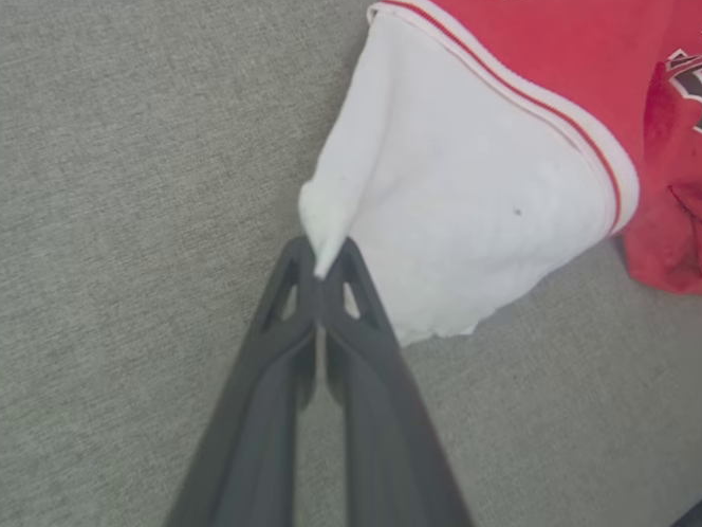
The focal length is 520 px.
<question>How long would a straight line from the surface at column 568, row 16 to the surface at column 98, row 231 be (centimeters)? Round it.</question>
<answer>19 centimeters</answer>
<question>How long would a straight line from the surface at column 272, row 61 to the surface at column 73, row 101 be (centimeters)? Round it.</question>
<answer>8 centimeters</answer>
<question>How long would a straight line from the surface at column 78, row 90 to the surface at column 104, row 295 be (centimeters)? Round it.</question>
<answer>8 centimeters</answer>
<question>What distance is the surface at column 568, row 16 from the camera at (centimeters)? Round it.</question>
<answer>19 centimeters</answer>
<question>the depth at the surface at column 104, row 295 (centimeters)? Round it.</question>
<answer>18 centimeters</answer>
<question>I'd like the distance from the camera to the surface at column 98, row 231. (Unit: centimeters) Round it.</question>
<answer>18 centimeters</answer>
